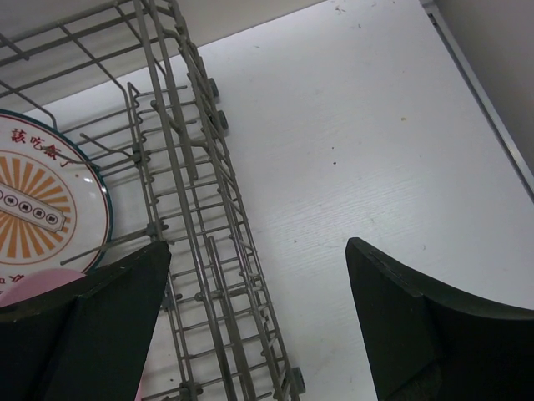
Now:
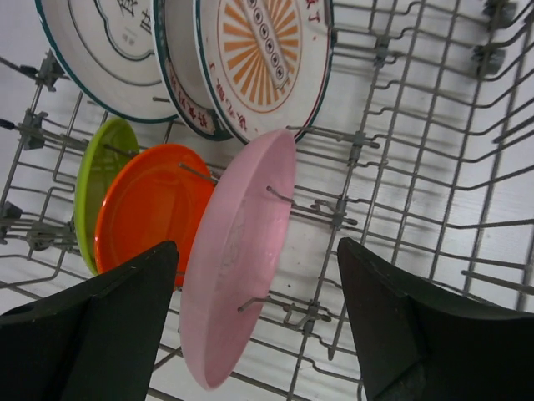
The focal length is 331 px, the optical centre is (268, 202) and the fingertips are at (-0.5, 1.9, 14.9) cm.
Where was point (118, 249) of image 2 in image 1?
out of view
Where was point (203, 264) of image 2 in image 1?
out of view
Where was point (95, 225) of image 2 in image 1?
out of view
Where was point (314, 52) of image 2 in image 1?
[83, 184]
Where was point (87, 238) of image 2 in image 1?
out of view
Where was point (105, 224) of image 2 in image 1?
out of view
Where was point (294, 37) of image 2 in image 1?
[54, 185]
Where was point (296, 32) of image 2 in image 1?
[54, 181]
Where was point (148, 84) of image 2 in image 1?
out of view
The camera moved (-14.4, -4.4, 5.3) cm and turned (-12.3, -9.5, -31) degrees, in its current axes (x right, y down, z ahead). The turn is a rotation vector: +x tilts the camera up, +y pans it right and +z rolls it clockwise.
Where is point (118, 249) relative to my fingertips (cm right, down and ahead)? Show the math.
Same point in image 1: out of view, so can't triangulate
Depth: about 25.0 cm
Right of the camera: about -11.5 cm
Down from the camera: about 3.5 cm
From the fingertips = (right, down, depth) - fingertips = (-11.5, 3.5, 25.0) - (-0.5, 1.9, 14.9) = (-11.0, 1.6, 10.1) cm
Between the fingers? no
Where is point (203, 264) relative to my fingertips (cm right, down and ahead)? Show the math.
Same point in image 1: out of view, so can't triangulate
Depth: about 17.6 cm
Right of the camera = (x - centre x) * depth / focal length = (203 - 268) * 17.6 / 331 = -3.5 cm
Down from the camera = (y - centre y) * depth / focal length = (264 - 202) * 17.6 / 331 = 3.3 cm
From the fingertips = (right, down, depth) - fingertips = (-3.5, 3.3, 17.6) - (-0.5, 1.9, 14.9) = (-3.0, 1.4, 2.7) cm
Between the fingers? no
